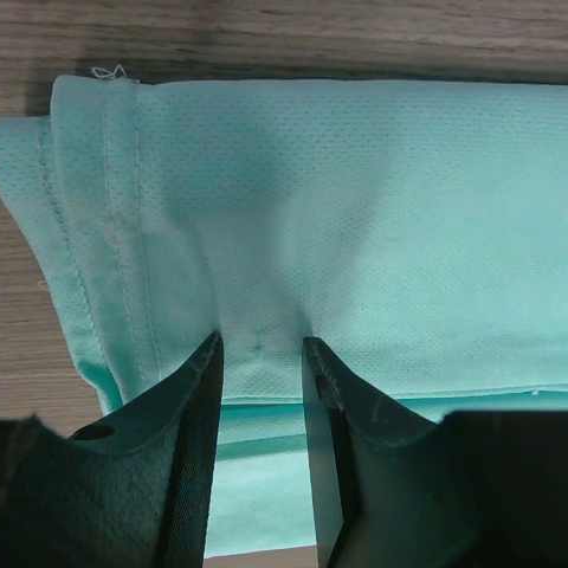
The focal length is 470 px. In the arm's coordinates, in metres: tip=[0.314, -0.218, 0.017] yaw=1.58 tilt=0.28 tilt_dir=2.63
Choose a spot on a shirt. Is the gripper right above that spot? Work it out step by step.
Shirt: pixel (405, 213)
Spot straight below the gripper: (265, 343)
Offset right in the image ~ 0.037 m
Offset up in the image ~ 0.046 m
Image right, in the arm's axes = (cos(yaw), sin(yaw)) = (cos(1.58), sin(1.58)) = (-0.009, 1.000)
Image up, in the arm's axes = (-sin(yaw), cos(yaw)) = (-1.000, -0.009)
Move = offset right * image right + offset up * image up = 0.037 * (-0.009, 1.000) + 0.046 * (-1.000, -0.009) = (-0.046, 0.037) m
Target = tip + move = (0.314, -0.218) + (-0.046, 0.037) = (0.268, -0.181) m
Length of the move = sqrt((-0.046)**2 + 0.037**2) = 0.059 m
Lined up (within 0.02 m)? 0.059 >= 0.02, so no
